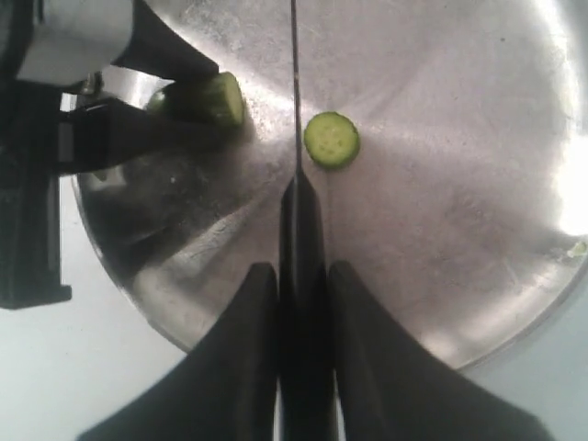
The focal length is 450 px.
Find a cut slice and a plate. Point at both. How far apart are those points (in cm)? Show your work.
Cut slice: pixel (331, 140), depth ≈ 22.7 cm
Plate: pixel (441, 239), depth ≈ 22.9 cm
Difference in the image plane ≈ 7.5 cm
Depth difference = 22.9 − 22.7 = 0.2 cm
Straight-line distance = √(difference in the image plane² + depth difference²) = √(7.5² + 0.2²) = 7.5 cm
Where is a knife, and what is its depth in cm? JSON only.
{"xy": [300, 231], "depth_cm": 12.3}
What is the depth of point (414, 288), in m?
0.225
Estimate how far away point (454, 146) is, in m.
0.240
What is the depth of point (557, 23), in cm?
23.9
